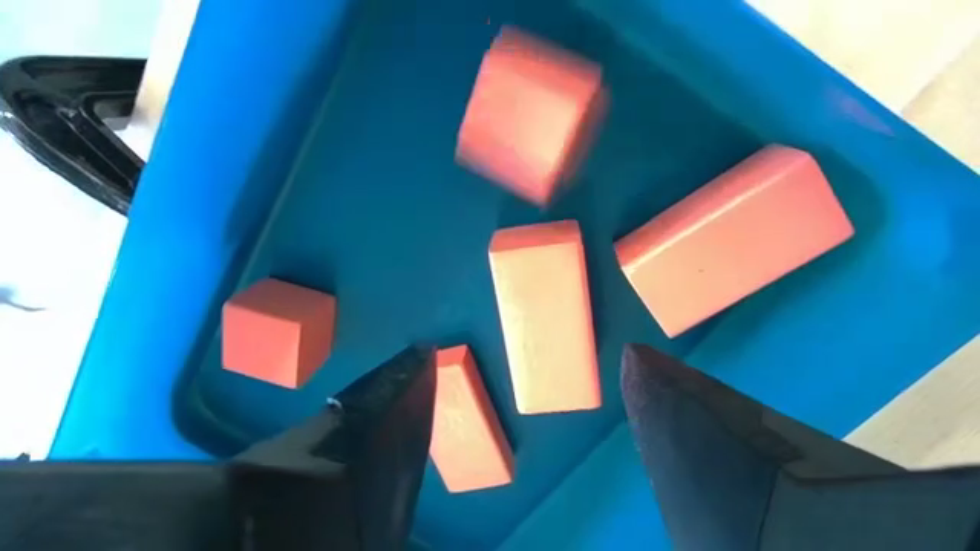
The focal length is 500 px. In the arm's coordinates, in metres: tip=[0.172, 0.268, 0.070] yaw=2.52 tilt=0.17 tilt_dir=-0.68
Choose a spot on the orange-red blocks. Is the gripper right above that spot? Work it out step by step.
Orange-red blocks: pixel (539, 316)
Going straight down, the gripper lands at: (553, 288)
Offset right in the image ≈ -0.004 m
Offset up in the image ≈ -0.010 m
Image right, in the arm's axes = (cos(yaw), sin(yaw)) = (cos(2.52), sin(2.52)) = (-0.813, 0.582)
Image up, in the arm's axes = (-sin(yaw), cos(yaw)) = (-0.582, -0.813)
Move = offset right × image right + offset up × image up = -0.004 × (-0.813, 0.582) + (-0.010) × (-0.582, -0.813) = (0.009, 0.006) m
Target = tip + move = (0.172, 0.268) + (0.009, 0.006) = (0.181, 0.274) m
Distance to move = √(0.009² + 0.006²) = 0.011 m
Lined up (within 0.02 m)? 0.011 < 0.02, so yes
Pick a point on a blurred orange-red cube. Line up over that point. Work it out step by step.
Blurred orange-red cube: pixel (529, 110)
Going straight down, the gripper lands at: (553, 288)
Offset right in the image ≈ -0.008 m
Offset up in the image ≈ 0.053 m
Image right, in the arm's axes = (cos(yaw), sin(yaw)) = (cos(2.52), sin(2.52)) = (-0.813, 0.582)
Image up, in the arm's axes = (-sin(yaw), cos(yaw)) = (-0.582, -0.813)
Move = offset right × image right + offset up × image up = -0.008 × (-0.813, 0.582) + 0.053 × (-0.582, -0.813) = (-0.024, -0.048) m
Target = tip + move = (0.172, 0.268) + (-0.024, -0.048) = (0.148, 0.220) m
Distance to move = √((-0.024)² + (-0.048)²) = 0.054 m
Lined up before moving (within 0.02 m)? 0.054 ≥ 0.02, so no
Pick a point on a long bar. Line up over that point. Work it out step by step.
Long bar: pixel (734, 236)
Going straight down, the gripper lands at: (553, 288)
Offset right in the image ≈ 0.052 m
Offset up in the image ≈ 0.018 m
Image right, in the arm's axes = (cos(yaw), sin(yaw)) = (cos(2.52), sin(2.52)) = (-0.813, 0.582)
Image up, in the arm's axes = (-sin(yaw), cos(yaw)) = (-0.582, -0.813)
Move = offset right × image right + offset up × image up = 0.052 × (-0.813, 0.582) + 0.018 × (-0.582, -0.813) = (-0.053, 0.016) m
Target = tip + move = (0.172, 0.268) + (-0.053, 0.016) = (0.119, 0.284) m
Distance to move = √((-0.053)² + 0.016²) = 0.055 m
Lined up before moving (within 0.02 m)? 0.055 ≥ 0.02, so no
